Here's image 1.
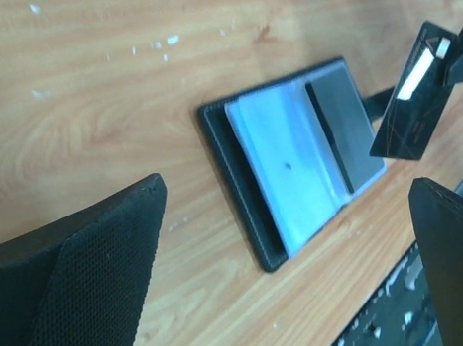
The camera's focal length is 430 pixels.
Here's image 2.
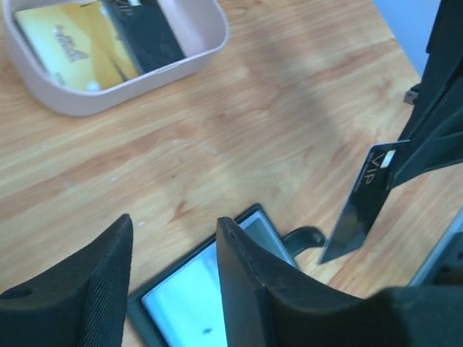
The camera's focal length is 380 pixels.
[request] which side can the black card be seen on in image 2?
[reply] left
